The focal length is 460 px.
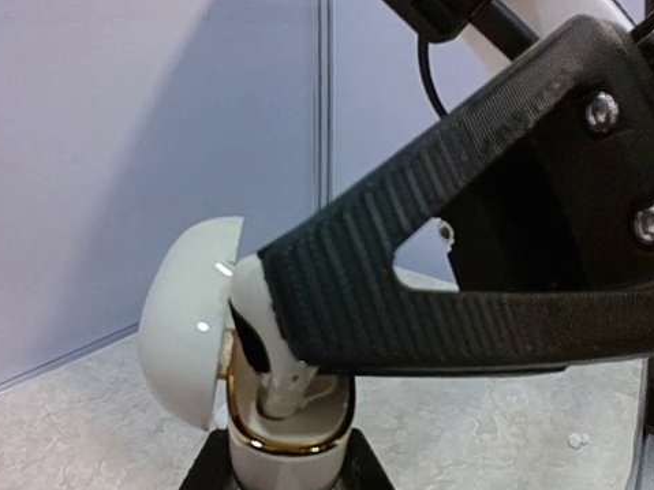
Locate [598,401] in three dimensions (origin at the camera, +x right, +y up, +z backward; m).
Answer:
(0.375, -0.219, -0.545)

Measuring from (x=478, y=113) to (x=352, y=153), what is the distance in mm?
954

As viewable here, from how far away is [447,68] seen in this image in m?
0.810

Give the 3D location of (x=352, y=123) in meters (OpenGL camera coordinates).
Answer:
(0.058, 0.260, -0.976)

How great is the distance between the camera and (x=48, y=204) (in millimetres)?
554

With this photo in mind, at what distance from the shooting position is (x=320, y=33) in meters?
0.922

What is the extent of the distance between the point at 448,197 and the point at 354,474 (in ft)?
0.170

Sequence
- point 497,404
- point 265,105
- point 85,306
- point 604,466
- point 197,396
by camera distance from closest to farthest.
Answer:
point 197,396 → point 604,466 → point 497,404 → point 85,306 → point 265,105

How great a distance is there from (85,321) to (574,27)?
0.726 m

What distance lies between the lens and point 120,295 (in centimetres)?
69.2

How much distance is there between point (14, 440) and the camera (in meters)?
0.441

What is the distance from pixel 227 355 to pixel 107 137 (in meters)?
0.634

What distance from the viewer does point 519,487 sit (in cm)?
43.2

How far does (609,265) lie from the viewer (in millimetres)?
77

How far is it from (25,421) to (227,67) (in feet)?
2.108

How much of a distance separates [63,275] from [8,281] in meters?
0.086

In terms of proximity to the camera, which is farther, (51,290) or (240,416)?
(51,290)

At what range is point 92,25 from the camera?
532 millimetres

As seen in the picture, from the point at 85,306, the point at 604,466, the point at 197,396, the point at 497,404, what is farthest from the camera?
the point at 85,306

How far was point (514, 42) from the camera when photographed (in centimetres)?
10.7

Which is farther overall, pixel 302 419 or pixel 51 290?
pixel 51 290

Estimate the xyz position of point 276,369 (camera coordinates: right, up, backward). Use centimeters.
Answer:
(-0.8, -1.9, -7.0)

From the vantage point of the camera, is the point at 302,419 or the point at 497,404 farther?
the point at 497,404
